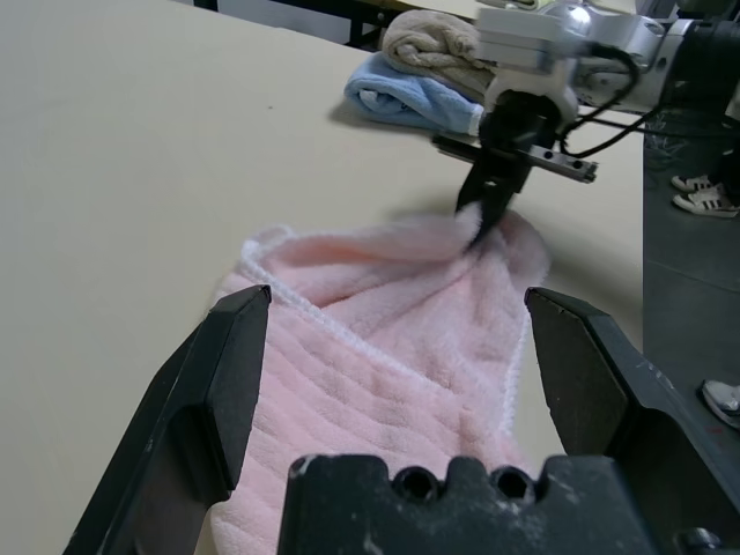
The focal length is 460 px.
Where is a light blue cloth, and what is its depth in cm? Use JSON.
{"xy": [389, 95], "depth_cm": 51.4}
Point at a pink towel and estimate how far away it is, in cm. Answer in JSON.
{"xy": [397, 328], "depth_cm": 27.9}
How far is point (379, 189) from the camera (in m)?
0.417
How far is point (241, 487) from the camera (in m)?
0.207
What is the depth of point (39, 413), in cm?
22.9
